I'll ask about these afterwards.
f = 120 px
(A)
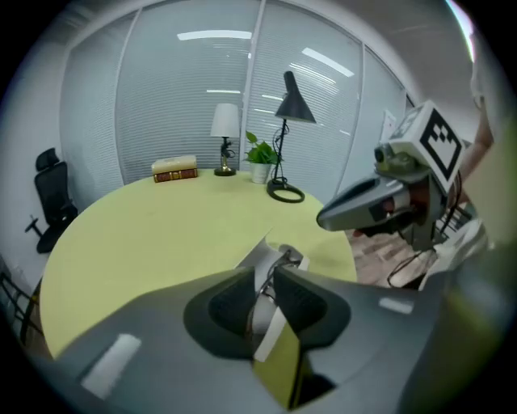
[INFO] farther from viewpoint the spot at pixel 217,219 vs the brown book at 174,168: brown book at 174,168
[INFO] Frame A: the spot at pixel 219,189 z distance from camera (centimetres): 45.6
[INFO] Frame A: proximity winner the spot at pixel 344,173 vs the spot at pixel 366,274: spot at pixel 366,274
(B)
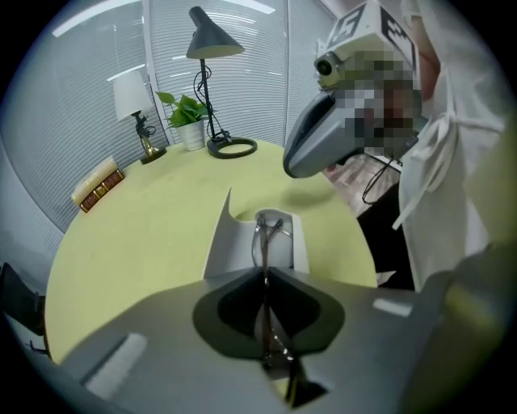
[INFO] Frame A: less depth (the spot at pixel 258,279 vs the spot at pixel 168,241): spot at pixel 258,279
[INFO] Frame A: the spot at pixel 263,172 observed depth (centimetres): 53.3
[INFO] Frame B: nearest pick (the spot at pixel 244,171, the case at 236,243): case at 236,243
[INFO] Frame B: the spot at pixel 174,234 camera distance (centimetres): 15.6
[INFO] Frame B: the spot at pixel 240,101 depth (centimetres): 72.7
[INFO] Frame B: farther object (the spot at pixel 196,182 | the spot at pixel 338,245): spot at pixel 196,182
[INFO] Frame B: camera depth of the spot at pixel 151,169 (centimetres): 32.4
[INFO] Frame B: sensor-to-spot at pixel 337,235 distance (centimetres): 14.5
